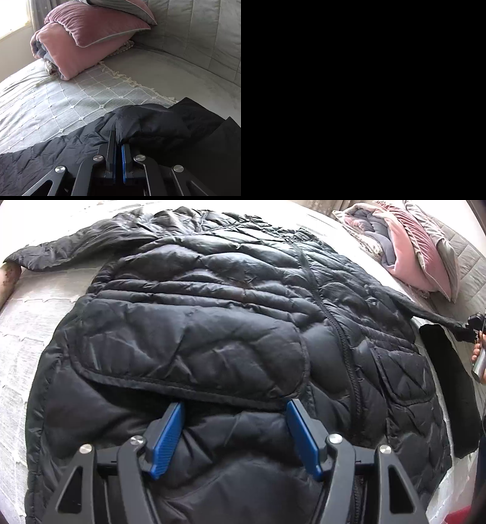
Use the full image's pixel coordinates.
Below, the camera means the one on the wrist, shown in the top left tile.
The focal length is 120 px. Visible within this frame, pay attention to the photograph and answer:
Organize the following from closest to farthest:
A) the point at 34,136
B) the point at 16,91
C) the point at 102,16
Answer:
the point at 34,136 < the point at 102,16 < the point at 16,91

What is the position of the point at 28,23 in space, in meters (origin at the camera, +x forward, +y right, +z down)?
(1.374, -1.526, -1.253)

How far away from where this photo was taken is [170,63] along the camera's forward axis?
606 mm

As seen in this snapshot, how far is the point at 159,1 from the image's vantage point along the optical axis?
1.617 ft

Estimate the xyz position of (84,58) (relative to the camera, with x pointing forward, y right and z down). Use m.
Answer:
(0.562, -0.174, -0.192)

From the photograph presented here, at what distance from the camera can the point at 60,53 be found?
0.499 m

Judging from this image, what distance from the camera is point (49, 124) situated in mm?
369

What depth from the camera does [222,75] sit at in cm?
43.7

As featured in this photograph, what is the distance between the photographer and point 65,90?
51.3cm

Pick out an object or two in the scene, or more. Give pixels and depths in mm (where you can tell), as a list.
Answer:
- rolled pink blanket [71,52]: 513 mm
- light cover [71,102]: 447 mm
- gray padded headboard [209,22]: 366 mm
- flat black cloth [239,161]

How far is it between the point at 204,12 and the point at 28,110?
892 millimetres

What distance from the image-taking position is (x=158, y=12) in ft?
1.734

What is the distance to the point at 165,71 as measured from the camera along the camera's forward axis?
1.804ft

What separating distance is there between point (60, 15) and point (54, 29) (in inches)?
3.77

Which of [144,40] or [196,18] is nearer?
[196,18]

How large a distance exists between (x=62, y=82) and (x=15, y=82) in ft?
1.746

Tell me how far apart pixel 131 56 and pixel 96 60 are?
21.3cm

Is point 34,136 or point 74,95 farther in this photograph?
point 74,95
